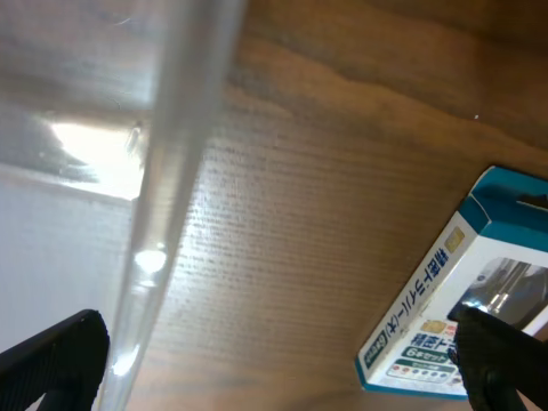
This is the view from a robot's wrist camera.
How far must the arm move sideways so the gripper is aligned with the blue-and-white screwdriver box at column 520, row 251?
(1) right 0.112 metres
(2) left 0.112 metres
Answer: (1) right 0.112 metres
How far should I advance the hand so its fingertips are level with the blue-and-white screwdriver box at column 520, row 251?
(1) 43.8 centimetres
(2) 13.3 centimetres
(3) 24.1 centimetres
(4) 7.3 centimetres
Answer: (4) 7.3 centimetres
